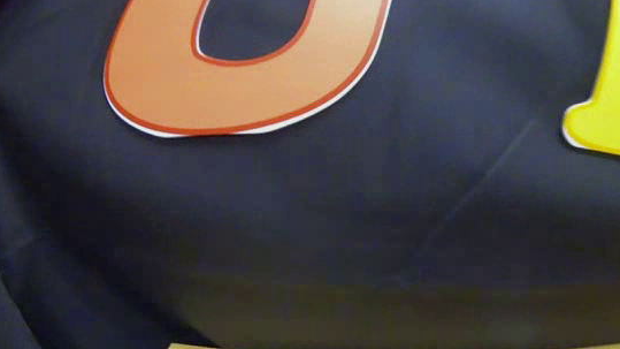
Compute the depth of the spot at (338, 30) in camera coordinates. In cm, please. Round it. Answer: 30 cm from the camera.
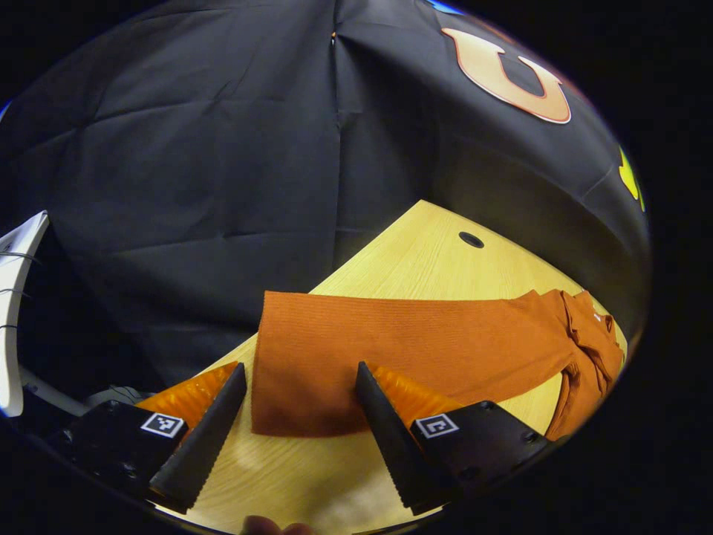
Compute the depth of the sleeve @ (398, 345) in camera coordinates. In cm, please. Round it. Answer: 17 cm from the camera.
